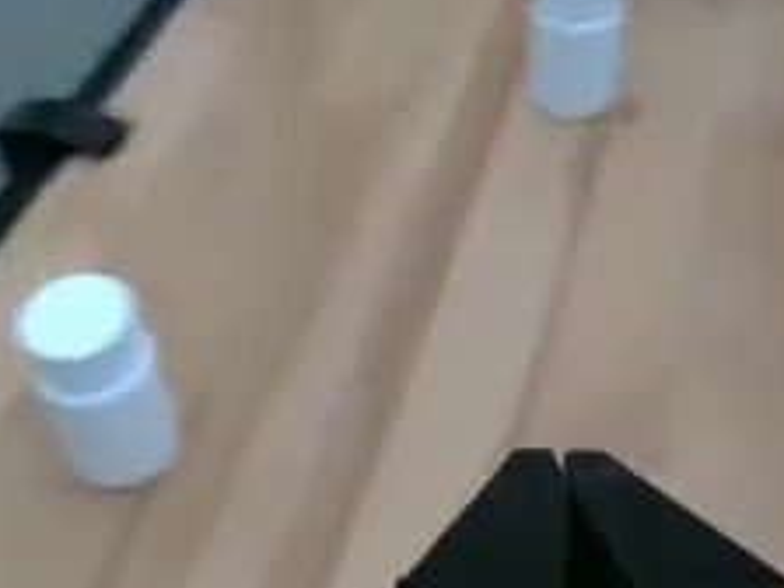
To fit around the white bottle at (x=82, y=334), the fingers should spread 0.04m.
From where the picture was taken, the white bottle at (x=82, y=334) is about 0.35m away.
